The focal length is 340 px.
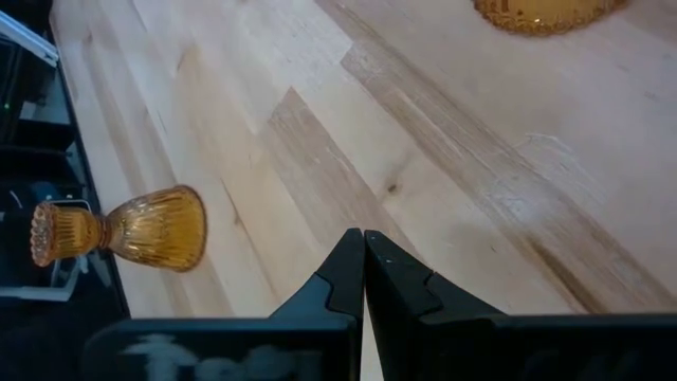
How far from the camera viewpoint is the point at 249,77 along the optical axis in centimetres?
23.8

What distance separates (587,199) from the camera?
119mm

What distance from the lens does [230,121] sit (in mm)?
249

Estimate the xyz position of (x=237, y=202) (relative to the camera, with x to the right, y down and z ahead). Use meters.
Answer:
(-0.069, 0.009, 0.238)

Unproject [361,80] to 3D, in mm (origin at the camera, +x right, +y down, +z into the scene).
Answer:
(12, -57, 181)

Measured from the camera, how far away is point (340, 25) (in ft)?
0.628

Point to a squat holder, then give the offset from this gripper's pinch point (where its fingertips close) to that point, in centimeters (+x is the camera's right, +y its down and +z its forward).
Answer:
[128, 227], offset (-15.7, 0.8, 13.2)

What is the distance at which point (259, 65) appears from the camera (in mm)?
232

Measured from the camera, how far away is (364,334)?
17.0 cm

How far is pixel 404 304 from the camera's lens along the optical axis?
6.7 centimetres

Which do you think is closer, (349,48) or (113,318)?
(349,48)

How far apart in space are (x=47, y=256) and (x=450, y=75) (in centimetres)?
24.9

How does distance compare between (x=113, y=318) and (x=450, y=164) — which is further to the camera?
(x=113, y=318)

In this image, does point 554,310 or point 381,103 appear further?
point 381,103

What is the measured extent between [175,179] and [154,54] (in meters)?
0.131

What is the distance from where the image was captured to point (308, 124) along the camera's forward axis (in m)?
0.202

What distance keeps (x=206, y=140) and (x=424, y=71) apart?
178mm

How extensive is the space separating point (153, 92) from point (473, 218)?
31.2 cm
